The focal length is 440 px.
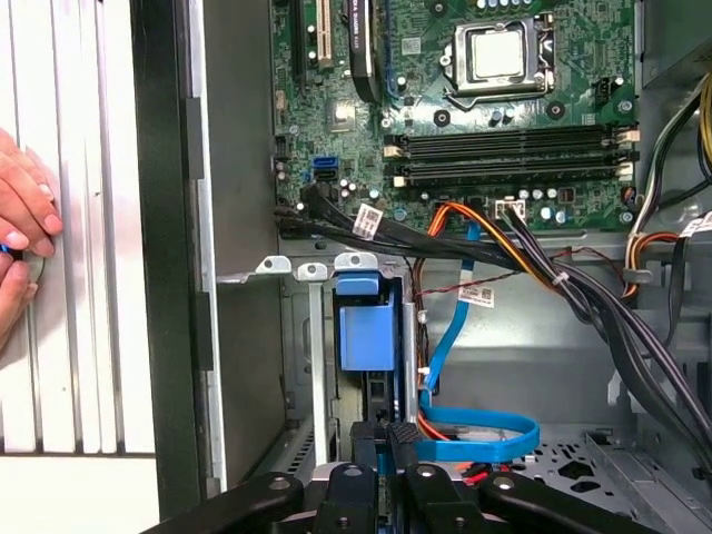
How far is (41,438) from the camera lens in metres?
0.39

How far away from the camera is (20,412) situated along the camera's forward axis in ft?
1.29

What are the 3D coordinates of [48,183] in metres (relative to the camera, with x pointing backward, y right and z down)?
(-0.374, -0.262, -0.078)

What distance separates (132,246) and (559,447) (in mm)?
365

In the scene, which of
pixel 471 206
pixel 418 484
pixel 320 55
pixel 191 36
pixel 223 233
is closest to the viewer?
pixel 418 484

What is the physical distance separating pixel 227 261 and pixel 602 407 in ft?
0.93

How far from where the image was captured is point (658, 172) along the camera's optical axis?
284mm

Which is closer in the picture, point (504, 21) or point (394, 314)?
point (394, 314)

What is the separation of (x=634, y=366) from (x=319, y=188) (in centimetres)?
19.1

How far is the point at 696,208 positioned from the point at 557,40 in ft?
0.48

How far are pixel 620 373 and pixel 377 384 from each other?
0.12 m

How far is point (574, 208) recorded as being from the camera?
0.972 feet

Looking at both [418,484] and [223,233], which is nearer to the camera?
[418,484]

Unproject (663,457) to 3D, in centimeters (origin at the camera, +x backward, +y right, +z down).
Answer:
(-27.1, 19.3, 11.5)

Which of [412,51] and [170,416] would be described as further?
[412,51]

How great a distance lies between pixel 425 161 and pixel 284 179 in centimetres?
10.1

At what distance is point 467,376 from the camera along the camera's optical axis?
33.2cm

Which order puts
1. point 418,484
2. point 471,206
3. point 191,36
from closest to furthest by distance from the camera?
point 418,484, point 191,36, point 471,206

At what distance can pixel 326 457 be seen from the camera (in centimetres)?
18.8

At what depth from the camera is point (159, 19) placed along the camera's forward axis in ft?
0.55

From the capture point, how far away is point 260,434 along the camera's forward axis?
0.886 feet

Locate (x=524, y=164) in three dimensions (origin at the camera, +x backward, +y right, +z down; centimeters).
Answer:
(-29.2, 11.3, -7.3)

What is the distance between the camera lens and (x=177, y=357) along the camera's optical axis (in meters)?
0.17
